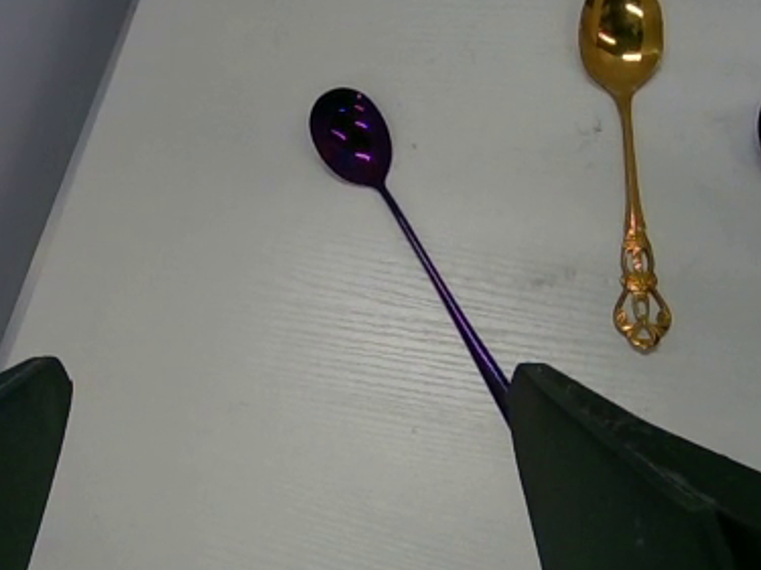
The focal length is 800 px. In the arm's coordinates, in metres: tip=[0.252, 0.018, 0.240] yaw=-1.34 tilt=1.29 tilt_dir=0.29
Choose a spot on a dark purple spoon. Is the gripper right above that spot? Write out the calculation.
Dark purple spoon: pixel (350, 130)
Going straight down, the gripper lands at: (401, 519)
Gap right in the picture ≈ -0.018 m
Gap up in the picture ≈ 0.192 m
Picture right, in the arm's axes = (cos(yaw), sin(yaw)) = (cos(-1.34), sin(-1.34)) = (0.229, -0.973)
Picture up, in the arm's axes = (-sin(yaw), cos(yaw)) = (0.973, 0.229)
Move = gap right × picture right + gap up × picture up = -0.018 × (0.229, -0.973) + 0.192 × (0.973, 0.229) = (0.183, 0.061) m
New position = tip + move = (0.252, 0.018) + (0.183, 0.061) = (0.435, 0.079) m
Distance to move = √(0.183² + 0.061²) = 0.193 m
Lined up (within 0.02 m)? 0.193 ≥ 0.02, so no
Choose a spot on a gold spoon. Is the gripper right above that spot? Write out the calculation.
Gold spoon: pixel (619, 35)
Going straight down, the gripper lands at: (401, 519)
Gap right in the picture ≈ 0.121 m
Gap up in the picture ≈ 0.232 m
Picture right, in the arm's axes = (cos(yaw), sin(yaw)) = (cos(-1.34), sin(-1.34)) = (0.229, -0.973)
Picture up, in the arm's axes = (-sin(yaw), cos(yaw)) = (0.973, 0.229)
Move = gap right × picture right + gap up × picture up = 0.121 × (0.229, -0.973) + 0.232 × (0.973, 0.229) = (0.253, -0.065) m
New position = tip + move = (0.252, 0.018) + (0.253, -0.065) = (0.505, -0.047) m
Distance to move = √(0.253² + (-0.065)²) = 0.261 m
Lined up (within 0.02 m)? 0.261 ≥ 0.02, so no
